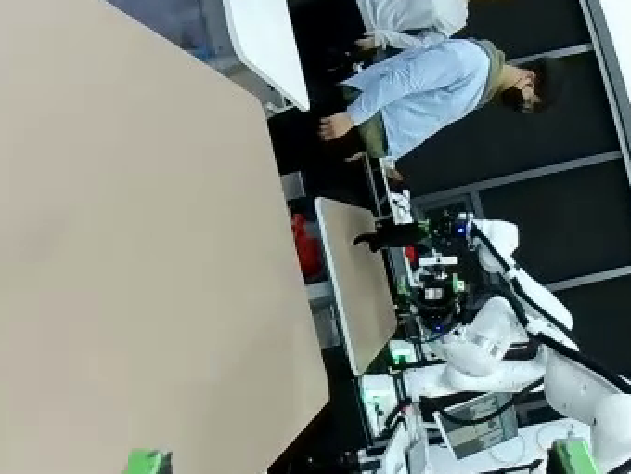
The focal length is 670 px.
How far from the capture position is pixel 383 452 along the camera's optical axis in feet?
7.173

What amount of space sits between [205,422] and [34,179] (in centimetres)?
34.4

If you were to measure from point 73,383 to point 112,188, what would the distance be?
8.50 inches

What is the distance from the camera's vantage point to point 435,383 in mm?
2147

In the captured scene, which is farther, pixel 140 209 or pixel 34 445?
pixel 140 209

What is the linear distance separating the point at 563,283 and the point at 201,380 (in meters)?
4.538

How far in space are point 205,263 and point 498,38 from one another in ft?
15.397

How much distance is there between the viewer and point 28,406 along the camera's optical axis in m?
0.450

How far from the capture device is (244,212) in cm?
103.9

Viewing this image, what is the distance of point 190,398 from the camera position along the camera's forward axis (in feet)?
2.310

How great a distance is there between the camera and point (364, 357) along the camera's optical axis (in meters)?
2.279

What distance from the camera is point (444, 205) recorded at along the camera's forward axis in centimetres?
506.1

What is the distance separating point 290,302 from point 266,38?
0.663m

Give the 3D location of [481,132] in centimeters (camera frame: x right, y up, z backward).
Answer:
(125.2, 79.8, -497.1)

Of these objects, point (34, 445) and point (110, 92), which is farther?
point (110, 92)

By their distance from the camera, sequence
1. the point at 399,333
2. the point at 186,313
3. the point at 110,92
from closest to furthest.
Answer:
the point at 110,92, the point at 186,313, the point at 399,333

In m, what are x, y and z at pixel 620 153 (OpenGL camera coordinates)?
(2.287, 0.653, -4.695)

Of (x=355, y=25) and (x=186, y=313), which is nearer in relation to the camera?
(x=186, y=313)

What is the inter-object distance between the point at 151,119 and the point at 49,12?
0.214m

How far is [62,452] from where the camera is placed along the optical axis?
1.543 feet

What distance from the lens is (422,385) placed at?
2166 millimetres

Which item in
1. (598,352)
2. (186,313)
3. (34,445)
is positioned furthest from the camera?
(598,352)

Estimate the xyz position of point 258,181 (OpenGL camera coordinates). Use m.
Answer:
(-0.097, 0.096, -1.150)
